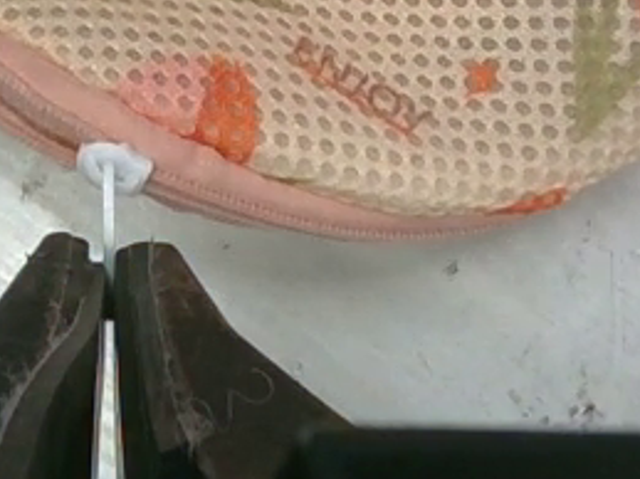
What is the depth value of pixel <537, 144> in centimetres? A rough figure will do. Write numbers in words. Sixteen centimetres.
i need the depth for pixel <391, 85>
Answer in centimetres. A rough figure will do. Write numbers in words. Sixteen centimetres.
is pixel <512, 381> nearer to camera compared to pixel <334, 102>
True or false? False.
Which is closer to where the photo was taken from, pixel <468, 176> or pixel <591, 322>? Pixel <468, 176>.
